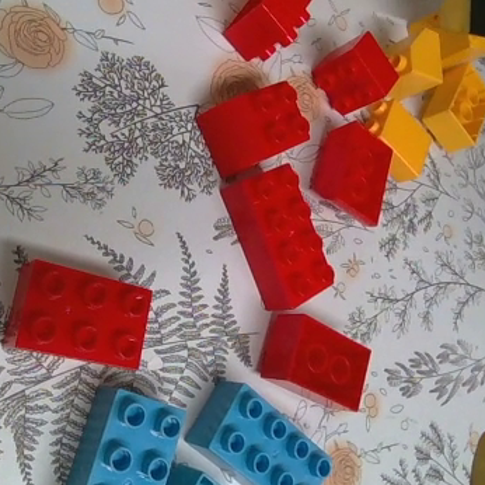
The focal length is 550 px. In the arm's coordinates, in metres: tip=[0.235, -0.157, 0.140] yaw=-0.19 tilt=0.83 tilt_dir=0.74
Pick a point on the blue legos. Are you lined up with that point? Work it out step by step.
Blue legos: at (124, 482)
Spot straight below the gripper: (11, 407)
Error right in the picture ~ 0.037 m
Error up in the picture ~ -0.028 m
Picture right, in the arm's axes = (cos(yaw), sin(yaw)) = (cos(-0.19), sin(-0.19)) = (0.982, -0.189)
Picture up, in the arm's axes = (-sin(yaw), cos(yaw)) = (0.189, 0.982)
Move = error right * picture right + error up * picture up = 0.037 * (0.982, -0.189) + (-0.028) * (0.189, 0.982) = (0.031, -0.034) m
Goal = tip + move = (0.235, -0.157) + (0.031, -0.034) = (0.266, -0.191) m
Length of the move = sqrt(0.031**2 + (-0.034)**2) = 0.046 m
Lined up (within 0.02 m)? 0.046 >= 0.02, so no
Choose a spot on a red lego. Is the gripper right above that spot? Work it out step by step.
Red lego: at (77, 314)
Spot straight below the gripper: (11, 407)
Error right in the picture ~ 0.017 m
Error up in the picture ~ 0.033 m
Picture right, in the arm's axes = (cos(yaw), sin(yaw)) = (cos(-0.19), sin(-0.19)) = (0.982, -0.189)
Picture up, in the arm's axes = (-sin(yaw), cos(yaw)) = (0.189, 0.982)
Move = error right * picture right + error up * picture up = 0.017 * (0.982, -0.189) + 0.033 * (0.189, 0.982) = (0.023, 0.029) m
Goal = tip + move = (0.235, -0.157) + (0.023, 0.029) = (0.258, -0.128) m
Length of the move = sqrt(0.023**2 + 0.029**2) = 0.037 m
Lined up (within 0.02 m)? 0.037 >= 0.02, so no
